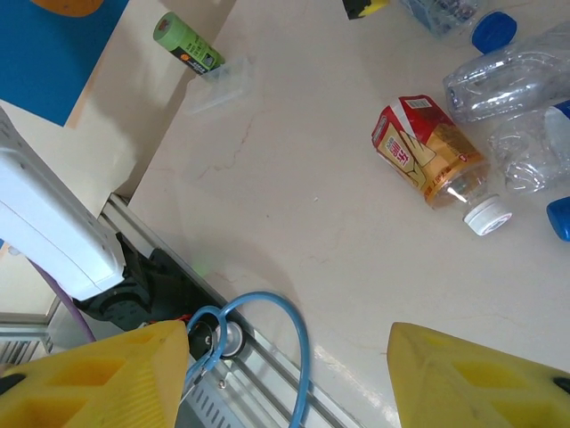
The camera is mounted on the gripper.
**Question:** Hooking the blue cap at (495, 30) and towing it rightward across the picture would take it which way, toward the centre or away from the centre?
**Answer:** Away from the centre.

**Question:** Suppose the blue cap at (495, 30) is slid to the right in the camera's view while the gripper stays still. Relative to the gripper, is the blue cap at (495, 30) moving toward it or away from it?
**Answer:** Away from it.

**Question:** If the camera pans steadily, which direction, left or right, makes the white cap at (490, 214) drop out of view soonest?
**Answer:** Left.

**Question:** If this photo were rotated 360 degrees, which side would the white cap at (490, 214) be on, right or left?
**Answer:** Right.

